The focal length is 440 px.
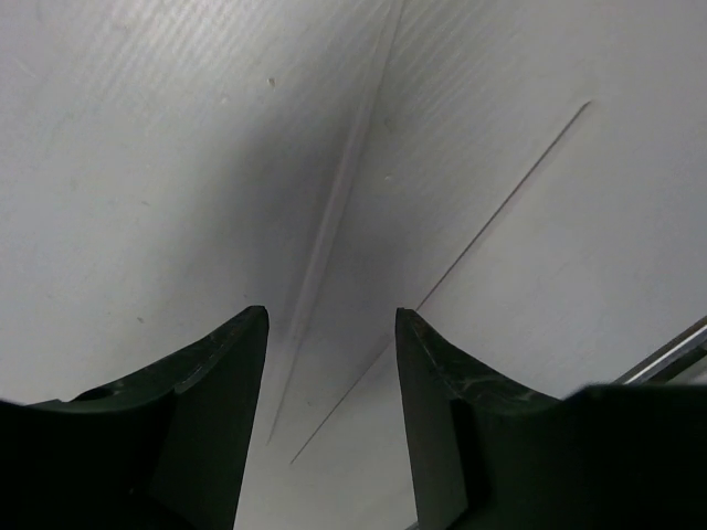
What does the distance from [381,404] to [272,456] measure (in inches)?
2.71

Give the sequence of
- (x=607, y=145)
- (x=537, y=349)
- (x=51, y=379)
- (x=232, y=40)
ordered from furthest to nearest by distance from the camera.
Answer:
(x=537, y=349) → (x=51, y=379) → (x=607, y=145) → (x=232, y=40)

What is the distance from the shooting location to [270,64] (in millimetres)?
144

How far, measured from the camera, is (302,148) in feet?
0.524

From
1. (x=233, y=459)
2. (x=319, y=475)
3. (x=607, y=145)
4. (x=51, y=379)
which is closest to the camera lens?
(x=233, y=459)

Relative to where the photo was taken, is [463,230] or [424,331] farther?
[463,230]

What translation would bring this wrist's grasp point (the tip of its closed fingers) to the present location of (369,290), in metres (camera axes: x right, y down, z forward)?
(0.016, -0.007, 0.045)

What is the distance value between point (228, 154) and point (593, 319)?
0.637 feet

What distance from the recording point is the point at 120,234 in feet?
0.545

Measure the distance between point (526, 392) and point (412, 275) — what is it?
11.8 centimetres

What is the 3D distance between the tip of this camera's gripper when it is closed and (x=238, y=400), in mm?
47

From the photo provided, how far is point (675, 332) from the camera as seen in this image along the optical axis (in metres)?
0.234

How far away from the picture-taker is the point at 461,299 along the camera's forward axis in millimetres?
204

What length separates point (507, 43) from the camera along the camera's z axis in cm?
15.1

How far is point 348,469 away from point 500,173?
18.7 centimetres

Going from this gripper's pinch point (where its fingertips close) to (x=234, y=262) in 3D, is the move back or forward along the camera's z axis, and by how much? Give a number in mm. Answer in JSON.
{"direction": "forward", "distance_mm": 29}

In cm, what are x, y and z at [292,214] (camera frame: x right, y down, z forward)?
(-2.1, -2.2, 17.2)

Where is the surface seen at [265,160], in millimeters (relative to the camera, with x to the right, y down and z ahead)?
(-29, -40, 160)

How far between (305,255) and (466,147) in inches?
3.04

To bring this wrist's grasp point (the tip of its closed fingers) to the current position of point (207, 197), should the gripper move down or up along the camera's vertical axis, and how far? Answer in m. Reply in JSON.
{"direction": "up", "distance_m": 0.044}

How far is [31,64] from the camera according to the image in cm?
13.5

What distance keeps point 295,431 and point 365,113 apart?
166mm

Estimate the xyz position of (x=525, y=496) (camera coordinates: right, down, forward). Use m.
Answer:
(0.021, 0.026, 0.050)

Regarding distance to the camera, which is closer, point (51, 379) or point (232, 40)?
point (232, 40)

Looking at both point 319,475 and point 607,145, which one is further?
point 319,475

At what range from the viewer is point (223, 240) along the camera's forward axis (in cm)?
17.3

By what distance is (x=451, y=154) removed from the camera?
0.168 m
